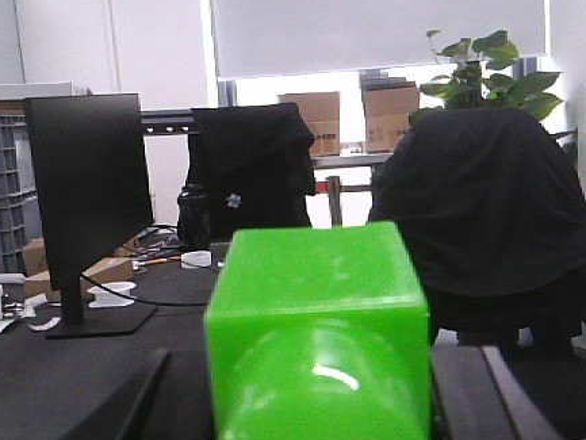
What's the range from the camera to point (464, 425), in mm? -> 86 mm
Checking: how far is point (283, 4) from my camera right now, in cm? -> 312.0 cm
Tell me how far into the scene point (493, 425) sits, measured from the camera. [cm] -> 8.6 cm
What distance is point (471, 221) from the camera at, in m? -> 1.897 m
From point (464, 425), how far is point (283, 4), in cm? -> 320.1 cm
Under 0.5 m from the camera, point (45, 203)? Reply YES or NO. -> NO
